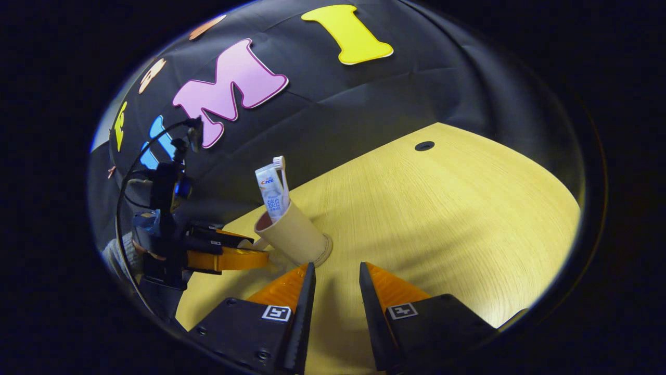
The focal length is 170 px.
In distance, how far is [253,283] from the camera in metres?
0.268

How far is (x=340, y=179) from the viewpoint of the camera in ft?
1.585

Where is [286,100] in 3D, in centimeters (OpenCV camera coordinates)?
(-12.9, -28.8, 38.5)

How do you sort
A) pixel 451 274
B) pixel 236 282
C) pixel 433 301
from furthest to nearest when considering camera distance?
pixel 236 282 > pixel 451 274 > pixel 433 301

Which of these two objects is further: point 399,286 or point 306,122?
point 306,122

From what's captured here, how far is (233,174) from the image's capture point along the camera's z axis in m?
0.525

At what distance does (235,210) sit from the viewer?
65.7 cm

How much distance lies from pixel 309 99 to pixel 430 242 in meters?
0.461

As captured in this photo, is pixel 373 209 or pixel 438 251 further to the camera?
pixel 373 209

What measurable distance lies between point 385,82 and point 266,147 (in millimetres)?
428

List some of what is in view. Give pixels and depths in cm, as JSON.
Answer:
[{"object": "toothpaste", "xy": [270, 190], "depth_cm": 25.8}, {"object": "coaster", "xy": [327, 249], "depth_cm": 26.4}, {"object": "cup", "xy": [293, 237], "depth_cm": 23.0}]

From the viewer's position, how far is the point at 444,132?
14.84 inches

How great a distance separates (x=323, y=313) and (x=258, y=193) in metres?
0.559

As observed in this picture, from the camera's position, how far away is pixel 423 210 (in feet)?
0.745

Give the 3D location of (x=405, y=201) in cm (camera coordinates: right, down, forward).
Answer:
(12.3, 1.8, 26.9)

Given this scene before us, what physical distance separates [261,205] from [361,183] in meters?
0.462

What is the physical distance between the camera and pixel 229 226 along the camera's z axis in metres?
0.676

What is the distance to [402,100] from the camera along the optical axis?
16.04 inches
